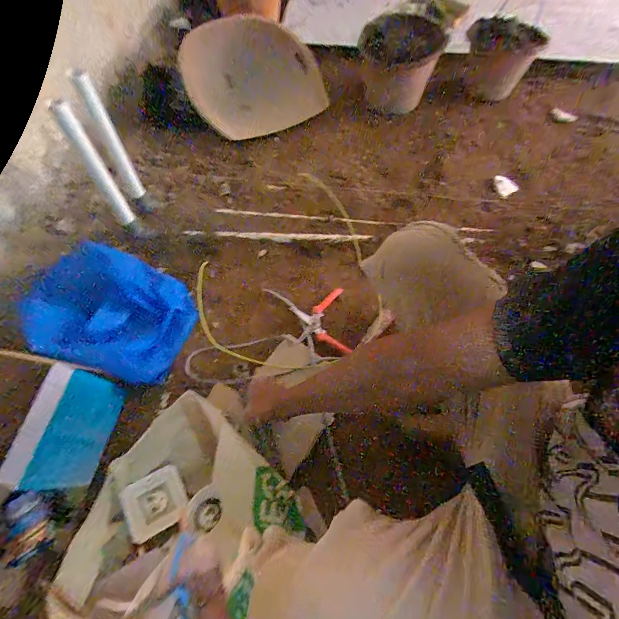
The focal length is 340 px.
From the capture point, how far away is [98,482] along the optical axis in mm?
550

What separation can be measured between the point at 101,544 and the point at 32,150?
33.75 inches

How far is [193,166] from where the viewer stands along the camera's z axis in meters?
0.860

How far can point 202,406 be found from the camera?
0.634 meters

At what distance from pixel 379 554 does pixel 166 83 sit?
897 mm

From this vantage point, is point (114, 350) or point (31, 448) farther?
point (114, 350)

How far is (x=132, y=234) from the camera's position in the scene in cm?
80.4

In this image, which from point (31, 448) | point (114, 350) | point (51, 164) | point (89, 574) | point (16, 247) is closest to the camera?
point (89, 574)

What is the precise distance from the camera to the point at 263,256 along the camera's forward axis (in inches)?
33.68

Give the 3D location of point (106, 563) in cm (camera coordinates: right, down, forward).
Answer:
(-30.0, 37.6, 49.7)

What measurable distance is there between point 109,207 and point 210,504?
25.61 inches

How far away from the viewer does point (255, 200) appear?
904mm

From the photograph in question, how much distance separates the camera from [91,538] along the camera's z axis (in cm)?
50.6

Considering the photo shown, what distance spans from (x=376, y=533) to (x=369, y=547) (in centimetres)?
1.5

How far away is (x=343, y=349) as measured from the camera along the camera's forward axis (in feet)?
2.371

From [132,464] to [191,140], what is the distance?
71.4 centimetres

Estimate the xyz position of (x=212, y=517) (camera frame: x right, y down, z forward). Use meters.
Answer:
(-0.158, 0.340, 0.550)

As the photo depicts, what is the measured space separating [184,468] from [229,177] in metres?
0.684

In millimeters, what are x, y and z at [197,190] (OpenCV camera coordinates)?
(-296, -316, 892)

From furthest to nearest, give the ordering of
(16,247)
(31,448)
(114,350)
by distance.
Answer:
(16,247) → (114,350) → (31,448)

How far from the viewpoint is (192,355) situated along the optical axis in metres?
0.678

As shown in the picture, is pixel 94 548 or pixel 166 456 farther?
pixel 166 456

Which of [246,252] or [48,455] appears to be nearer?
[48,455]
